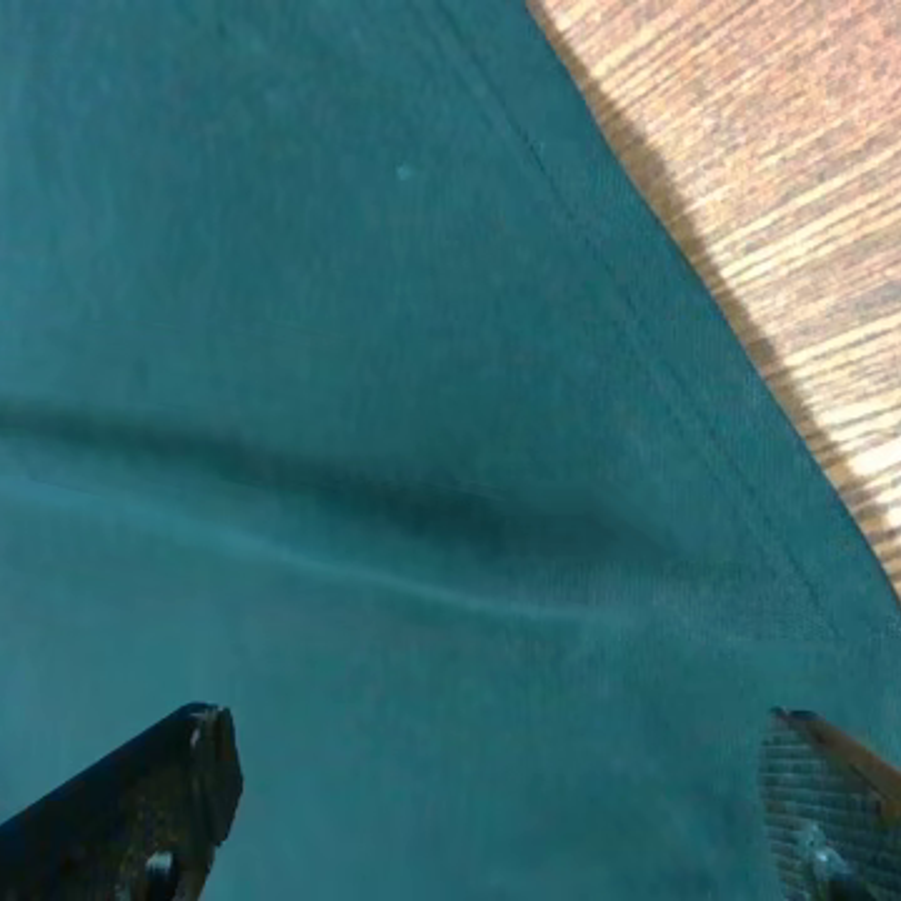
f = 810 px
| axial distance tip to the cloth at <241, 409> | 13.8cm |
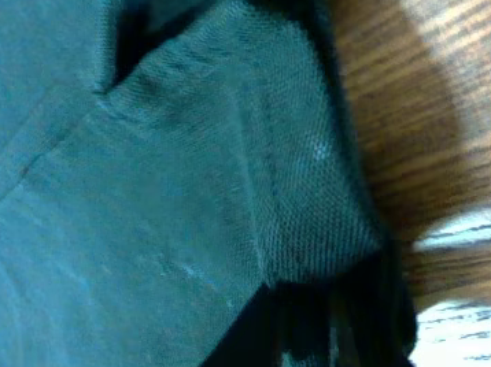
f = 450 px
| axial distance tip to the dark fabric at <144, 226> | 3.2cm |
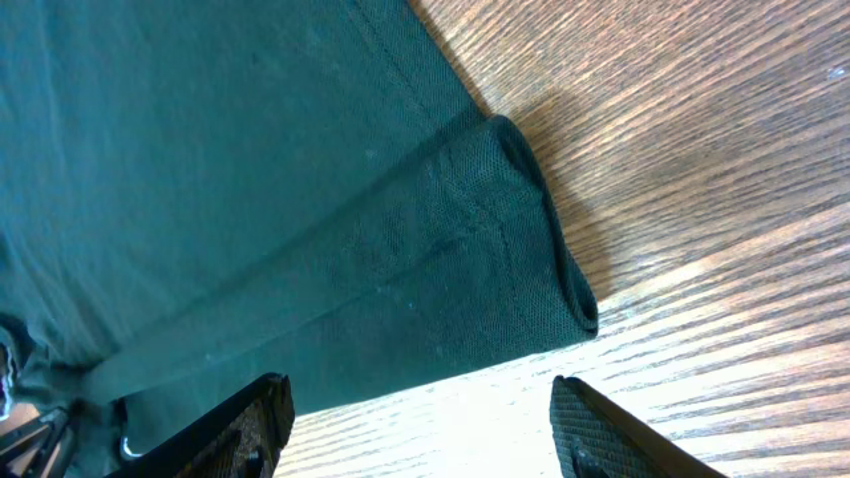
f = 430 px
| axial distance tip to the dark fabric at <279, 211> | 10.6cm |
